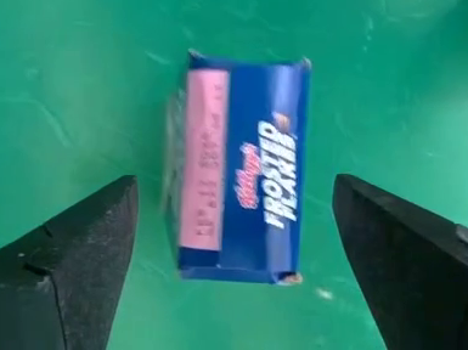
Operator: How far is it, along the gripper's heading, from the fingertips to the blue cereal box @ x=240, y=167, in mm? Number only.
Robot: 11
